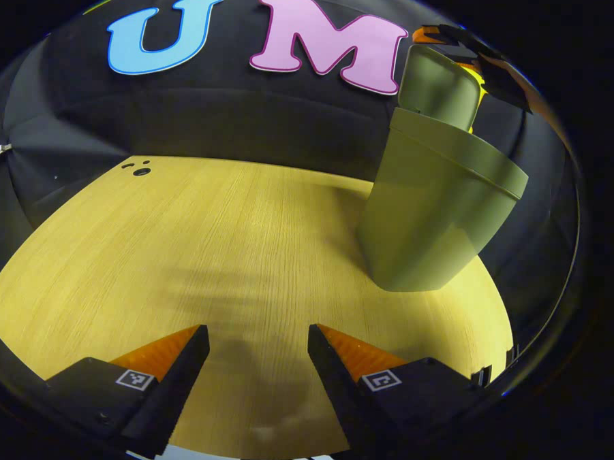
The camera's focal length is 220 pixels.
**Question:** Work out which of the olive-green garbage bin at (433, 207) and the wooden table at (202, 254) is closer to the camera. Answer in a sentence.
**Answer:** The nearer one is the olive-green garbage bin.

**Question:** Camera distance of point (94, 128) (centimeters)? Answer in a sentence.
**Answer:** Point (94, 128) sits about 36.1 cm away.

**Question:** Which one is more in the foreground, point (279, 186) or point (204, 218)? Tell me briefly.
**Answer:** Closer: point (204, 218)

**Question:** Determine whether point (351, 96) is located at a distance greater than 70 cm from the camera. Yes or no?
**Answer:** no

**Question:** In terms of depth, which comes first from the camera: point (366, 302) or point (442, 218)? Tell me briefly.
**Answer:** Looks like point (442, 218).

